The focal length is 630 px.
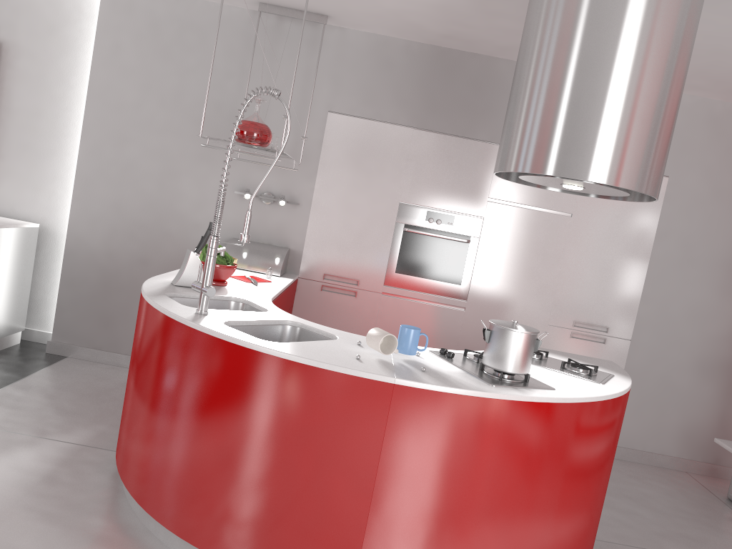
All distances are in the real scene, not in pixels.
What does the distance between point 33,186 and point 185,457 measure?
3170 mm

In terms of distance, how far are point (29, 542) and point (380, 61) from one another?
3.43 metres

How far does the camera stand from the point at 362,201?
4.41m

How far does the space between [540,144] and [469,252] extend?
2140 mm

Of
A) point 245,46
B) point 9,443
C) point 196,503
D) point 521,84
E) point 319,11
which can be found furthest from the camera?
point 245,46

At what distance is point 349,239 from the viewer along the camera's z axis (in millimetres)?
4437

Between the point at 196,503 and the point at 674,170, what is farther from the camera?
the point at 674,170

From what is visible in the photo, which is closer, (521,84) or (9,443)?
(521,84)

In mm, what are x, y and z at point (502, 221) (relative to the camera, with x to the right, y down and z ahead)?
(950, -372, 4423)

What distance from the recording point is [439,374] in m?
2.24

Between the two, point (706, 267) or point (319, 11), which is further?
point (706, 267)

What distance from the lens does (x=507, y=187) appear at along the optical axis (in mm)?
4399

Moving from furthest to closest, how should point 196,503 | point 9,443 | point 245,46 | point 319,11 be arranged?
point 245,46
point 319,11
point 9,443
point 196,503

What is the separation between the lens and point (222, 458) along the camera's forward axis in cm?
224

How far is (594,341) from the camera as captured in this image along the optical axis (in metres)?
4.50

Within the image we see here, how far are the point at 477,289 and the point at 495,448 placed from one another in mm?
2373

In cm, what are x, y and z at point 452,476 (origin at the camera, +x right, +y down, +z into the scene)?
(29, 68, 214)

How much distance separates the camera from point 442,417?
2.11 m

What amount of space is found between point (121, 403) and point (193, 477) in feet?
5.67

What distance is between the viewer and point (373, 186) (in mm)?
4403

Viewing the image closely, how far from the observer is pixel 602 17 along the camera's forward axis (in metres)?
2.23

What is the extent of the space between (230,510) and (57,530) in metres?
0.72

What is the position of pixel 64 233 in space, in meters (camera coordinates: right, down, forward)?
(-2.21, -0.30, 4.65)
